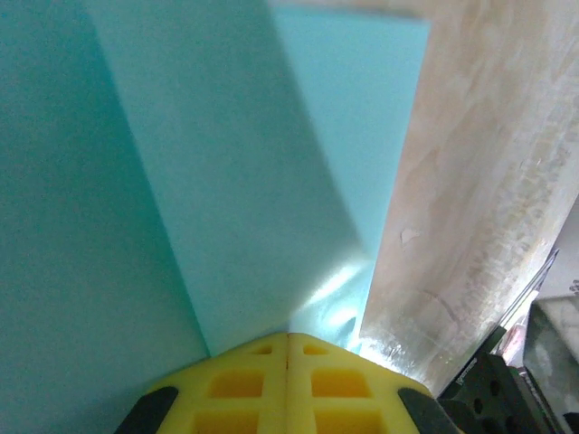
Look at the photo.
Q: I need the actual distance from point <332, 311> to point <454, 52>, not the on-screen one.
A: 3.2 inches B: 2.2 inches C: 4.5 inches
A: A
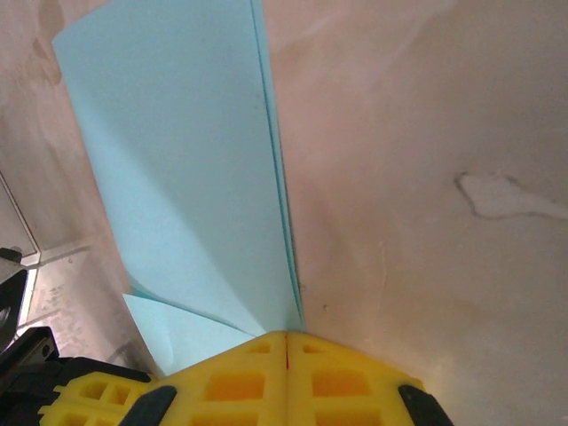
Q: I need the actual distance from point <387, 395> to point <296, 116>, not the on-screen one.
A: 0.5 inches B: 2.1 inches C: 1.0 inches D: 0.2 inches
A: B
